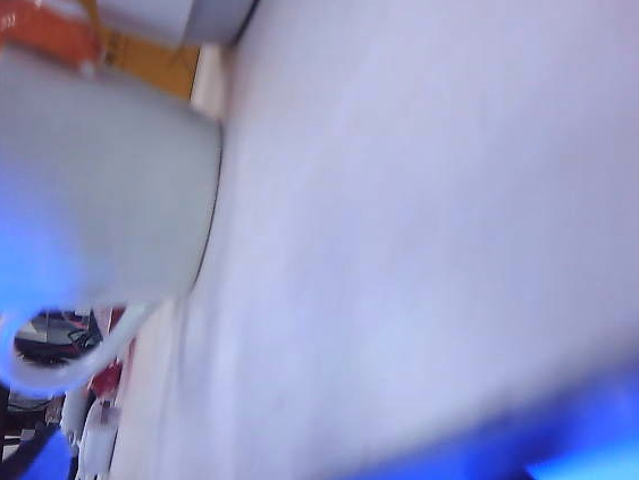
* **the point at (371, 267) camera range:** 2.7 inches
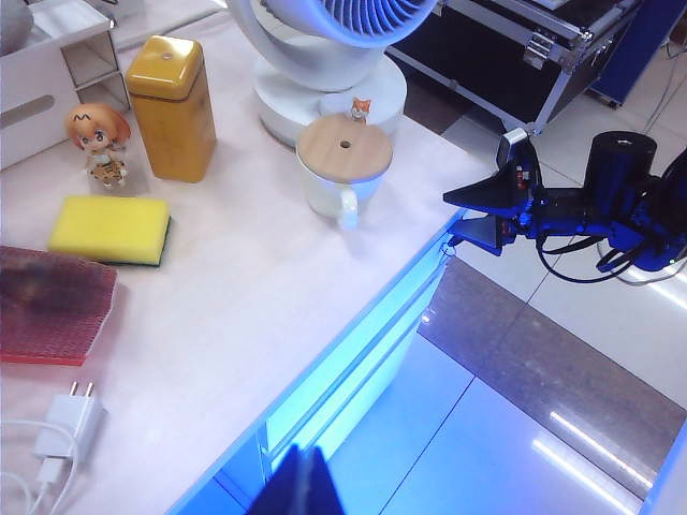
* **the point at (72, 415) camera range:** 15.3 inches
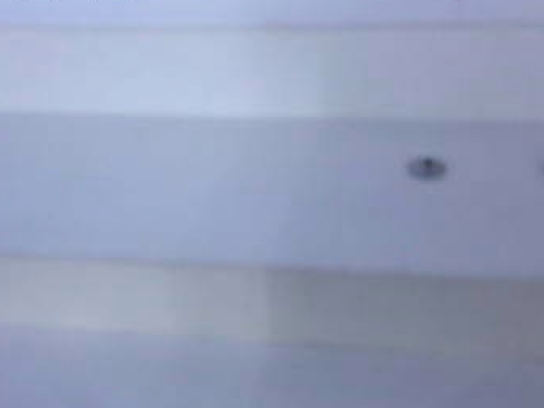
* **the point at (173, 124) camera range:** 8.1 inches
